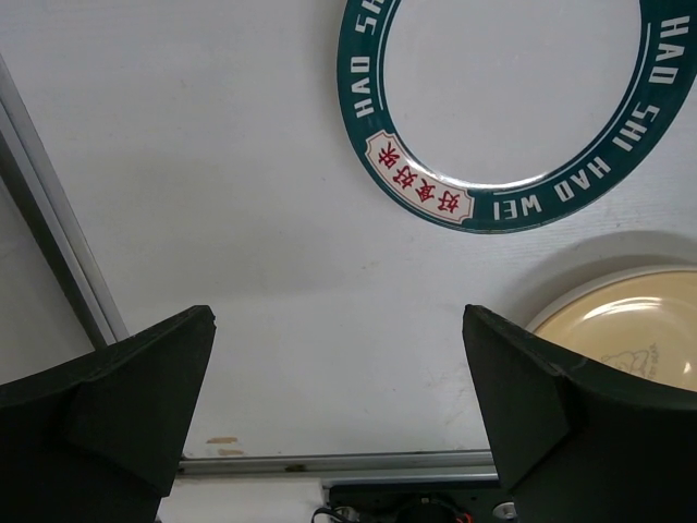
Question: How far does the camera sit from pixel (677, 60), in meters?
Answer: 0.219 meters

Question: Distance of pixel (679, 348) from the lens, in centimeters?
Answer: 32.6 centimeters

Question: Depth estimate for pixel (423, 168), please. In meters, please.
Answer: 0.258 meters

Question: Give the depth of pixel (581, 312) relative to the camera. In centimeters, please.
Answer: 30.3 centimeters

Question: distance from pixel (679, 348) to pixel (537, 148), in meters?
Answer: 0.209 meters

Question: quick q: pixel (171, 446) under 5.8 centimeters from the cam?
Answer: No

